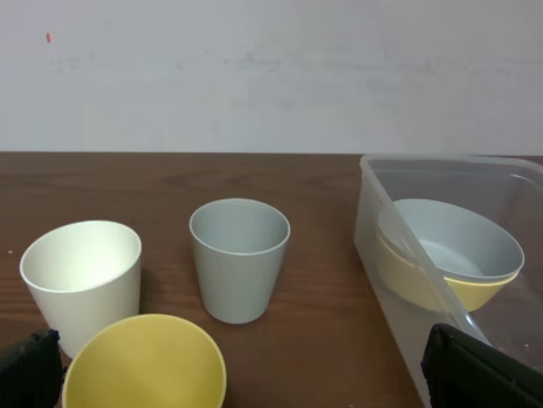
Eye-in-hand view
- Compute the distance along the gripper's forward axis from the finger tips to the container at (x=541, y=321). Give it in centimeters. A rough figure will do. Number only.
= 18
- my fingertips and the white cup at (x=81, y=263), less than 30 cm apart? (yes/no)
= Yes.
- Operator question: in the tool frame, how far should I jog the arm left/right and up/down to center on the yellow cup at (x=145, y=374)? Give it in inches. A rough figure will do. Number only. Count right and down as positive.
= -2, 5
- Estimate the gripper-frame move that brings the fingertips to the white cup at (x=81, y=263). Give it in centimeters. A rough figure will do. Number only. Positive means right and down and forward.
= -12, 9, 17
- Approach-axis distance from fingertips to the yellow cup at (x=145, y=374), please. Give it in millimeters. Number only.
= 90
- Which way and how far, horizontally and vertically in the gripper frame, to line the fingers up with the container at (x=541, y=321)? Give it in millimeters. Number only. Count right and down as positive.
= 267, 158
